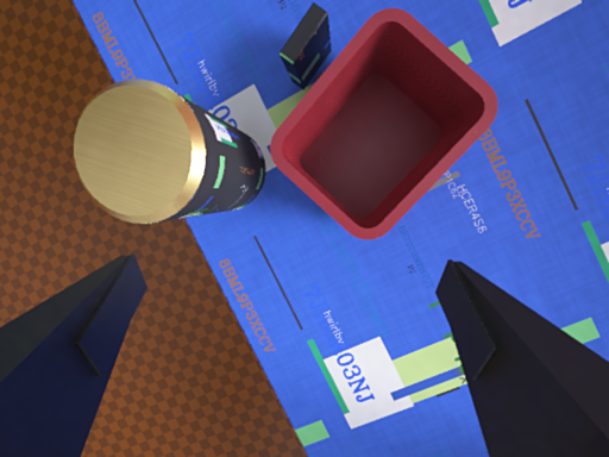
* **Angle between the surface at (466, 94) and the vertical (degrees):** 0
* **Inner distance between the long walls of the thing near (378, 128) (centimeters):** 7
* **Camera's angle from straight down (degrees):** 10
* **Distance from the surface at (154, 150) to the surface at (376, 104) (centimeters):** 16
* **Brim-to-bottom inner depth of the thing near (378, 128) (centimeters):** 7
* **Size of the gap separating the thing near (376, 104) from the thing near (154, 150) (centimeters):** 2
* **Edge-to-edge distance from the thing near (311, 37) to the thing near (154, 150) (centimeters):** 5
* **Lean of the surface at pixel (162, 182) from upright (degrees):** 90
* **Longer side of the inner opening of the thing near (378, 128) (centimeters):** 9
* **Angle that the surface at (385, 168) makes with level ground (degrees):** 0
